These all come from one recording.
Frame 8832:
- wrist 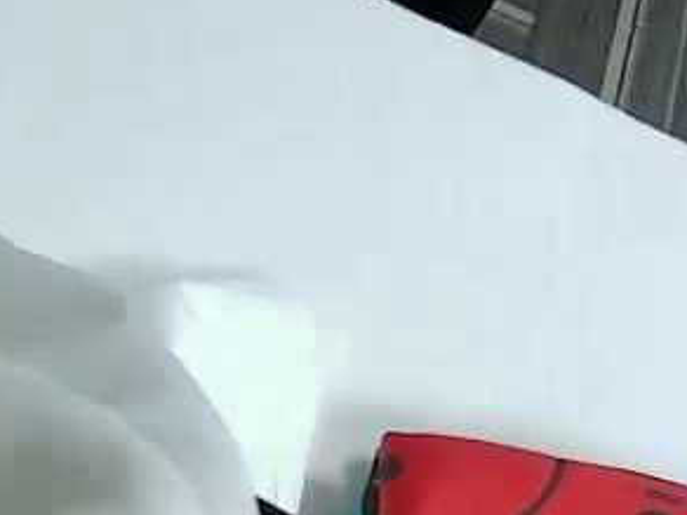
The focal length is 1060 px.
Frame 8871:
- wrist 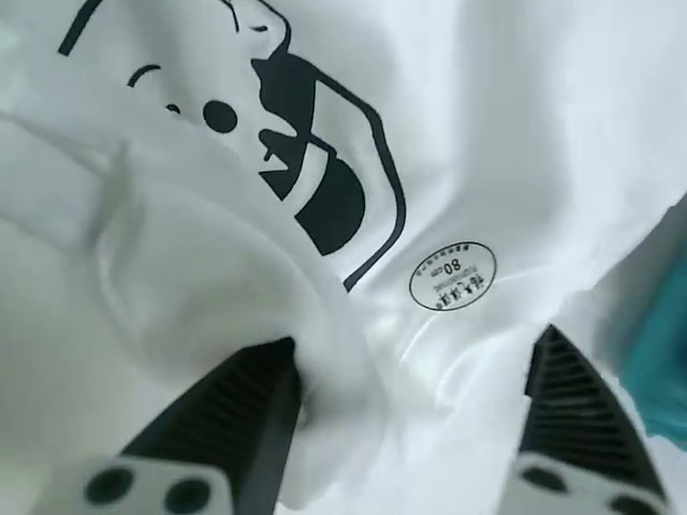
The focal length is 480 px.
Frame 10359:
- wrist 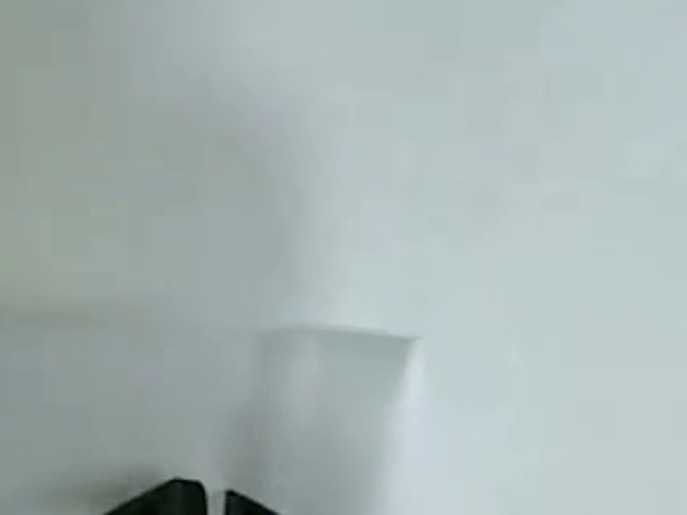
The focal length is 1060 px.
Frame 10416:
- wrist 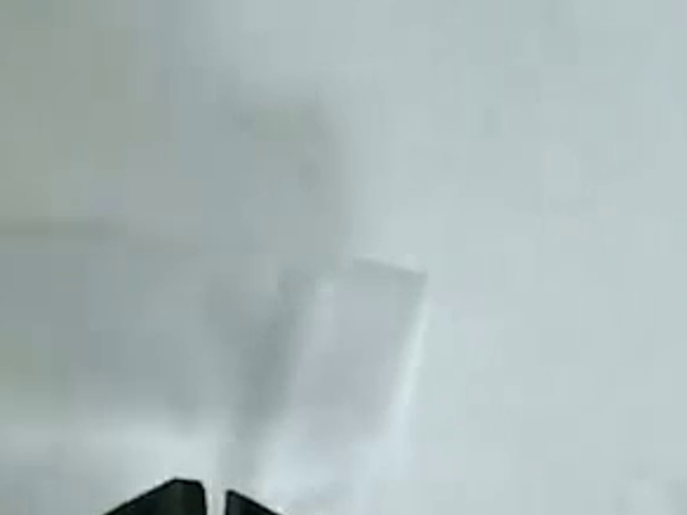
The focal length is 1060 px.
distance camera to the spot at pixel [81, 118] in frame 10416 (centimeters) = 14.6
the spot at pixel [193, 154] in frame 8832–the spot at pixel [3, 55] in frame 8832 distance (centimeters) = 7.4
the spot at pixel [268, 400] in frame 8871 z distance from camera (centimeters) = 9.9
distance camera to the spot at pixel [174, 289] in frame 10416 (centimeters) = 15.2
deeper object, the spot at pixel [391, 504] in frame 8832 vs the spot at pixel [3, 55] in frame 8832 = spot at pixel [3, 55] in frame 8832
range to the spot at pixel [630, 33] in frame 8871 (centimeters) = 16.9
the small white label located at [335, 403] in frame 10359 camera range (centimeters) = 16.3
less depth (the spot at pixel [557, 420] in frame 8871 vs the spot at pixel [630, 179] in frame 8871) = spot at pixel [557, 420] in frame 8871
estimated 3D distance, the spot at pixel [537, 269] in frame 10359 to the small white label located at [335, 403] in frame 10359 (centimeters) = 3.7
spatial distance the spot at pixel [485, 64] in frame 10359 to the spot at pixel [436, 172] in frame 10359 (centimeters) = 1.7
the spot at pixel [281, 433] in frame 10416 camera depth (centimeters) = 15.7
